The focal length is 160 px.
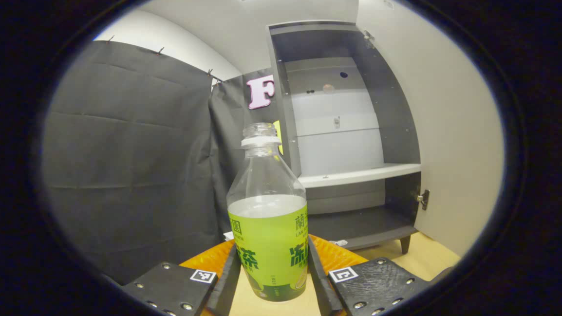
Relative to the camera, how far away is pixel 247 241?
0.330ft

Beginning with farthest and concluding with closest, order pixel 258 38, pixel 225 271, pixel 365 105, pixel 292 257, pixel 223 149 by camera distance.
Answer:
pixel 258 38 → pixel 223 149 → pixel 365 105 → pixel 292 257 → pixel 225 271

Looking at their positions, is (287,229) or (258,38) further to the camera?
(258,38)

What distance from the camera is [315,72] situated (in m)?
0.467

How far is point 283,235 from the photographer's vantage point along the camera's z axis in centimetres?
9.9

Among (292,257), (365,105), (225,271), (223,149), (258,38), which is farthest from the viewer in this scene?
(258,38)

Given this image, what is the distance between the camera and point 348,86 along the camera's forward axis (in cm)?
44.4

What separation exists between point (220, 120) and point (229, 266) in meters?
0.640

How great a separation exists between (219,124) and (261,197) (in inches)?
23.74

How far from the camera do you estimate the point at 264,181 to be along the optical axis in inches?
4.24

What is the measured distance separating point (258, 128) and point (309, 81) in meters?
0.460

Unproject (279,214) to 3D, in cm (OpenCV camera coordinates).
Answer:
(0.0, 4.4, 10.0)

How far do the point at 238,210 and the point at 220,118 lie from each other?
24.15 inches

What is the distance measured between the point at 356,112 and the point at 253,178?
0.451m

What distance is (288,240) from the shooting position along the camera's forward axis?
0.100 meters

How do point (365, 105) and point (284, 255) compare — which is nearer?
point (284, 255)

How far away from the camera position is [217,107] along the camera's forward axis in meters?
0.629

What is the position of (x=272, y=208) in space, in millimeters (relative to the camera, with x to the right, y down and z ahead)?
(-5, 39, 101)

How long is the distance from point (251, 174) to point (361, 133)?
0.422 meters

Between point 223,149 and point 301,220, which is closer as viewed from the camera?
point 301,220

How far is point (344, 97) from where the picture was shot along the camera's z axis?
444mm

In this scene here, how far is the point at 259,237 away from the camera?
9.8 cm

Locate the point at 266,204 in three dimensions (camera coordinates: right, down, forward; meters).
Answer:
(-0.010, 0.036, 0.101)
